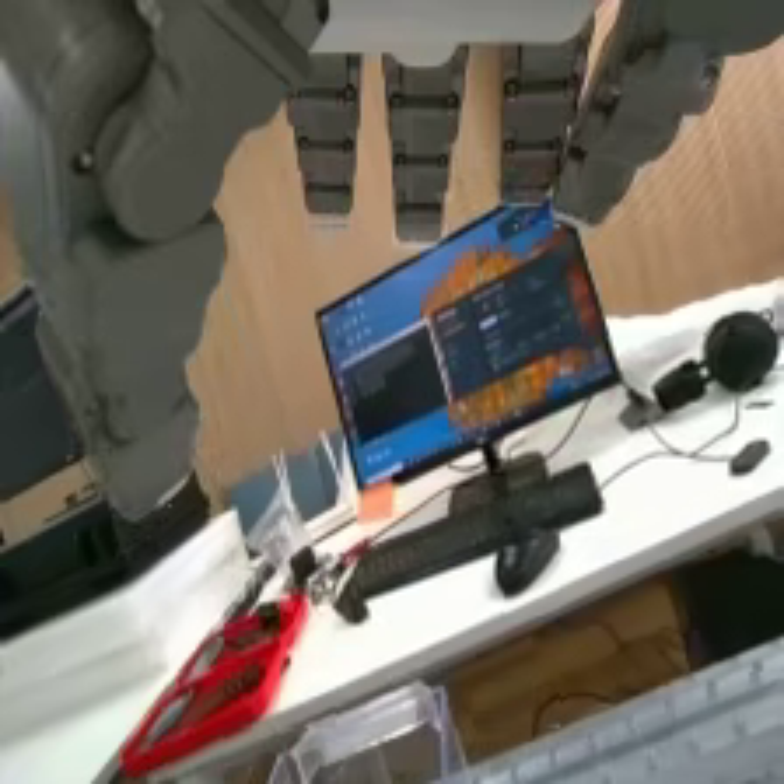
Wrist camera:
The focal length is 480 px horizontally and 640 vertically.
To get the keyboard @ column 572, row 495 to the monitor @ column 495, row 330, which way does it have to go in the frame: down or up?
(A) down
(B) up
(B)

which way must the keyboard @ column 572, row 495 travel sideways to end up centred in the photo?
(A) right
(B) left
(B)

